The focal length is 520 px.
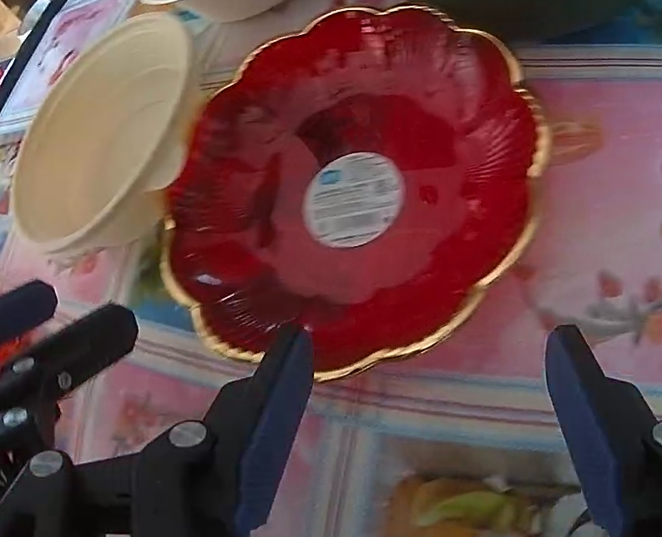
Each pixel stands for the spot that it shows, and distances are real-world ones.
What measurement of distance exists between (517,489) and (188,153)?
7.31 inches

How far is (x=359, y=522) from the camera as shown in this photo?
0.168 metres

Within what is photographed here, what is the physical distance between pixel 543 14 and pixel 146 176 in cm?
17.5

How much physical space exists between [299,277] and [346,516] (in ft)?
0.314

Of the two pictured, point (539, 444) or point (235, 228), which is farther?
point (235, 228)

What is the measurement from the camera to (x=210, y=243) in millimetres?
219

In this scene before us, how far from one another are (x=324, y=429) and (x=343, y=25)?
0.173 m

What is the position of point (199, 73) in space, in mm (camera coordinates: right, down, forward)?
(-83, -114, 290)

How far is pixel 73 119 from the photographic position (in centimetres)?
28.6

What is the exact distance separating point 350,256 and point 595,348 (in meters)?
0.099

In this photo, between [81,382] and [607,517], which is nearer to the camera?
[607,517]

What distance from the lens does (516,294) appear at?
172 mm

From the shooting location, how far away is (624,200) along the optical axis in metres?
0.164

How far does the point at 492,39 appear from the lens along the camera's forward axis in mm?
176

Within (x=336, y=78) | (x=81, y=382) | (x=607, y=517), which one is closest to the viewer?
(x=607, y=517)

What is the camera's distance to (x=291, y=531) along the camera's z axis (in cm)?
17.6

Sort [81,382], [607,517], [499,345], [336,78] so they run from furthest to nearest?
[336,78] → [499,345] → [81,382] → [607,517]

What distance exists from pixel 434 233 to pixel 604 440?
0.129 meters

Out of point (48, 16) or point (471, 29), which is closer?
point (471, 29)

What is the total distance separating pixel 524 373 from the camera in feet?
0.531

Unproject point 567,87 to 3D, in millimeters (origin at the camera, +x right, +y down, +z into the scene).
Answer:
(97, -75, 188)

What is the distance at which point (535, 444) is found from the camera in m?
0.152

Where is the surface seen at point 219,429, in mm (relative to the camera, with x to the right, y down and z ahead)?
(-20, 28, 85)
